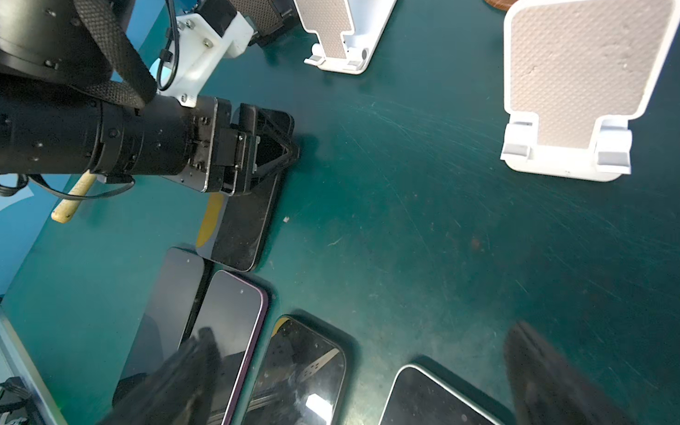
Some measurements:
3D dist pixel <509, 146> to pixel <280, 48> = 30 cm
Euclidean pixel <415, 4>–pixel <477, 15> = 7 cm
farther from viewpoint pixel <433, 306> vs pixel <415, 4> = pixel <415, 4>
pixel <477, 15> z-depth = 25 cm
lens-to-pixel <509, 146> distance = 20 cm
